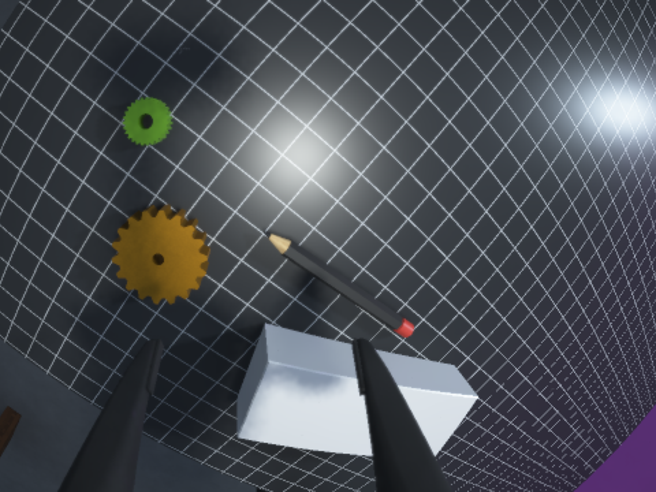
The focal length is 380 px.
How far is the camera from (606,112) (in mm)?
220

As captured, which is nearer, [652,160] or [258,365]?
[258,365]

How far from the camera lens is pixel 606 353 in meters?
0.307

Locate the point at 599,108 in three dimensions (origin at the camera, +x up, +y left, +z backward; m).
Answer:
(0.100, -0.205, -0.217)

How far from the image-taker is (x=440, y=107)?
0.642 feet

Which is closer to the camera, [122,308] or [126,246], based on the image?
[126,246]

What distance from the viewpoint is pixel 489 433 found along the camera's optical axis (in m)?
0.300

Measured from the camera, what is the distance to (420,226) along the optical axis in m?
0.216

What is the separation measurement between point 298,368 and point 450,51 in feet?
0.631

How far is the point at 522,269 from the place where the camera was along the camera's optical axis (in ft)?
0.798

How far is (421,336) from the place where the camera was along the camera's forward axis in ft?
0.794

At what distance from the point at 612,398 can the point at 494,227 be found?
33.9 cm

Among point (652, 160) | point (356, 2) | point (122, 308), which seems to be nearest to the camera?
point (356, 2)

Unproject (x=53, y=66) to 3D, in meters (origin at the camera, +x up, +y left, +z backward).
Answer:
(0.097, 0.143, -0.145)

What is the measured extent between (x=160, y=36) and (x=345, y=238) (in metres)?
0.147

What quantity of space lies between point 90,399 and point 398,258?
23.0cm

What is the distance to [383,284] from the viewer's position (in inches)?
8.79
